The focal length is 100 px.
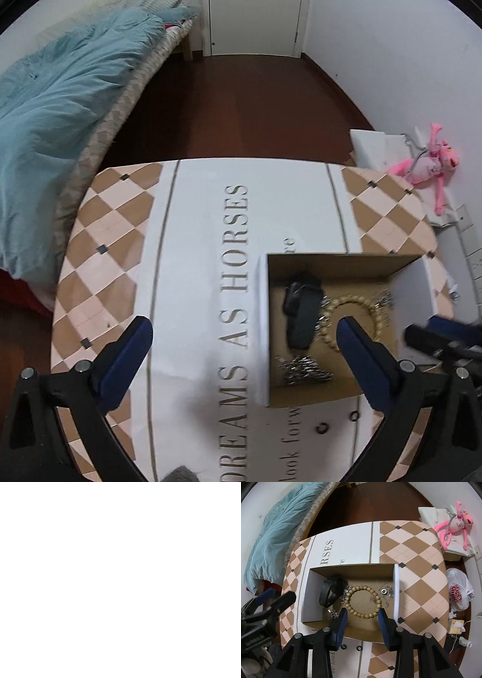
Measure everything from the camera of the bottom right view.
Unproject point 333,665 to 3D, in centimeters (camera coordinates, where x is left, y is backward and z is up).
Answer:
(7.9, -18.2, -23.2)

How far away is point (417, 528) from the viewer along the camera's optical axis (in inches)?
8.68

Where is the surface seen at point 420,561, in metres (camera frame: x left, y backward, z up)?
(-0.137, -0.196, 0.044)

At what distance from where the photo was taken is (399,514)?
2.637 ft

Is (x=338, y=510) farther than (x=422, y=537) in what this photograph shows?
Yes

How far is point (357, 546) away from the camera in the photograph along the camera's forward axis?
0.843ft

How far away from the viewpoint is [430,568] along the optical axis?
0.607 ft

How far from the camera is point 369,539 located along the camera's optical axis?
0.829 ft

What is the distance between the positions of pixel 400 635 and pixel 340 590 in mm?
170

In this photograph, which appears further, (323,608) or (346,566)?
(323,608)

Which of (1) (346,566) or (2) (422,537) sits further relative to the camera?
(2) (422,537)

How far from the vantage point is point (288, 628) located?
259 millimetres

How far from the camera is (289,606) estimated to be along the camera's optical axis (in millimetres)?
104

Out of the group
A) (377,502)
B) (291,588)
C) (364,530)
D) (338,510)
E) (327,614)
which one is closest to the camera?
(327,614)

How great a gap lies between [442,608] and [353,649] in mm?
222

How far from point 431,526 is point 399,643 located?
716mm

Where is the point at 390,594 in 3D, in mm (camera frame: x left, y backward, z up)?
(-60, -196, -29)

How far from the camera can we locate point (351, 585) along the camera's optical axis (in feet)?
0.74

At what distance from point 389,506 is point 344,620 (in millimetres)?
1246

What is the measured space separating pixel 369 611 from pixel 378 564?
10.3 cm

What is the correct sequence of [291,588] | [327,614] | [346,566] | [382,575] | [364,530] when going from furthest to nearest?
[291,588] → [364,530] → [327,614] → [382,575] → [346,566]

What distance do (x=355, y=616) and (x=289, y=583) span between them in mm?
297

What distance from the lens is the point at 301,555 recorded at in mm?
329
